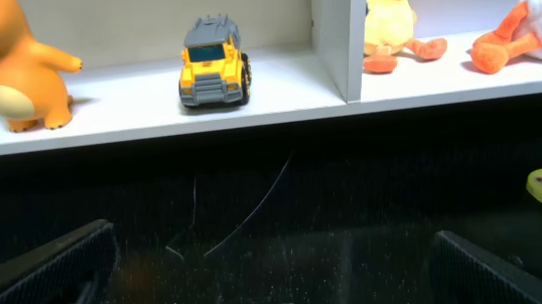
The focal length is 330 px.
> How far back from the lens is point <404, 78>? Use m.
about 0.324 meters
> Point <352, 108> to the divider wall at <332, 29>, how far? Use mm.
about 80 millimeters
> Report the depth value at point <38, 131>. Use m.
about 0.318 meters
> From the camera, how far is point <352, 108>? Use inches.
about 12.3 inches
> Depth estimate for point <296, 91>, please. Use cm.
about 34.1 centimeters
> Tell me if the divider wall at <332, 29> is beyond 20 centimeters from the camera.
yes
